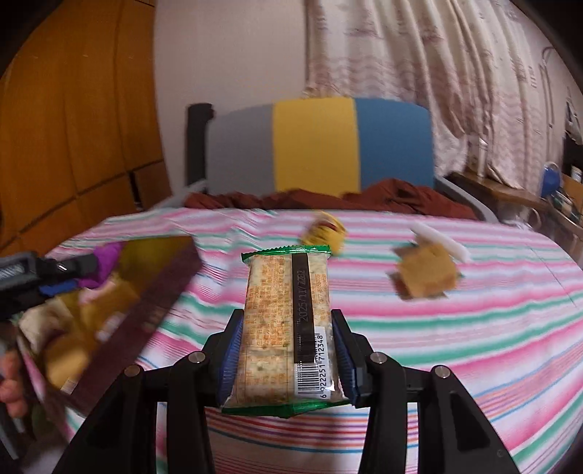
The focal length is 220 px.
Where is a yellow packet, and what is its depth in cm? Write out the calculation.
Position in the image: (324, 231)
Edge pixels: (307, 226), (345, 239)
Size in pixels = sqrt((345 - 307)^2 + (239 - 226)^2) = 40 px
True size ≈ 6.0 cm
Distance from the camera = focal length * true size / size in pixels = 220 * 6.0 / 40 = 33.0 cm
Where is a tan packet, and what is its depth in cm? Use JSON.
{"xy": [424, 274], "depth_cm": 22.2}
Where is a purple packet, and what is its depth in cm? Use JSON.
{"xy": [105, 261], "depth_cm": 14.4}
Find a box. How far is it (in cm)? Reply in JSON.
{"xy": [145, 310], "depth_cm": 19.2}
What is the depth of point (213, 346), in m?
0.084
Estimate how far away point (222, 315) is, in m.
0.229
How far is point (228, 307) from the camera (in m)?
0.240
